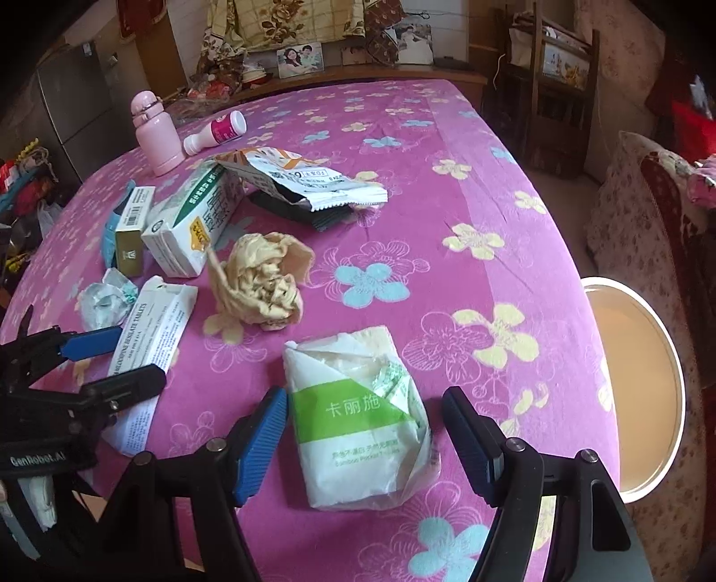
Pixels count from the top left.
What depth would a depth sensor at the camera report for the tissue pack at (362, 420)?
101mm
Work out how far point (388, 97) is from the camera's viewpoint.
401mm
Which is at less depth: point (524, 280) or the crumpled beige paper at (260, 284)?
The crumpled beige paper at (260, 284)
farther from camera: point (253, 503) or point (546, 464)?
Point (253, 503)
